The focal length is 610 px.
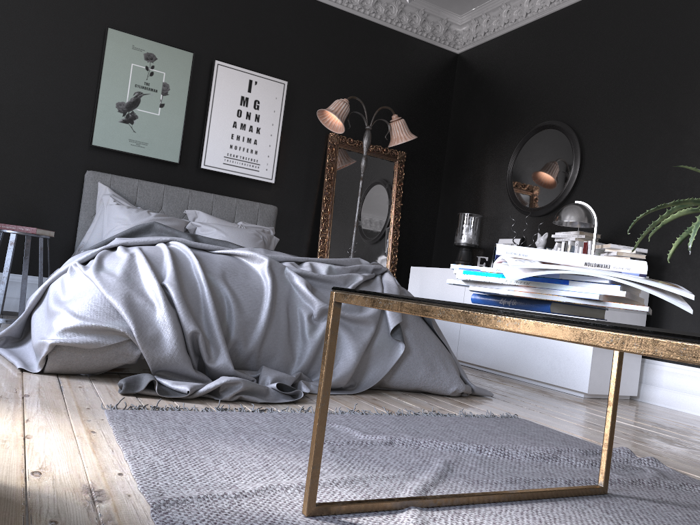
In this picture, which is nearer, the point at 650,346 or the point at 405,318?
the point at 650,346

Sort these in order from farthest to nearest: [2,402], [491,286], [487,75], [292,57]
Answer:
1. [487,75]
2. [292,57]
3. [2,402]
4. [491,286]

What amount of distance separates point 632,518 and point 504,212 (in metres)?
4.72

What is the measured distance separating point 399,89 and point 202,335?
4842 millimetres

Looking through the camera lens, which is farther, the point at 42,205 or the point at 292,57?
the point at 292,57

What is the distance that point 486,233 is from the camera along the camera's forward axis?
6.43 m

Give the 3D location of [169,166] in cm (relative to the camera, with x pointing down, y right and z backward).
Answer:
(-102, -170, -571)

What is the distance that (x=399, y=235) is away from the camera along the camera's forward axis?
6811 mm

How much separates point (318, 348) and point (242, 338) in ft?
1.43

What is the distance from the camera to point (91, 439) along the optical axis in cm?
188

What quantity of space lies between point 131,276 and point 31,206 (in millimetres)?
2811

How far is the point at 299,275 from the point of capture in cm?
341

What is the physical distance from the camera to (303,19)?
20.7 ft

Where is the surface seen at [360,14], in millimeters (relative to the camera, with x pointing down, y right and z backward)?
(-2825, 115, -6587)

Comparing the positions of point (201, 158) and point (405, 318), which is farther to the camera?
point (201, 158)

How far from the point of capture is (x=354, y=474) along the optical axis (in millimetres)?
1849

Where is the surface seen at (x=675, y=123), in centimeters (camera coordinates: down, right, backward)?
(-117, 252, -468)

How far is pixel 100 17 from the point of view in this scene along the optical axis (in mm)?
5365

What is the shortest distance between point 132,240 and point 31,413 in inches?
55.0

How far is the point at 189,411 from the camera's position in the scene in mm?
2386

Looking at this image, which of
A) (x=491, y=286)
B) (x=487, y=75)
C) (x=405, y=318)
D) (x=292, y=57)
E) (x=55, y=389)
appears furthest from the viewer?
(x=487, y=75)

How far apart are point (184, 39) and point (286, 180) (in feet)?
5.36

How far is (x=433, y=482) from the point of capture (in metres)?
1.85
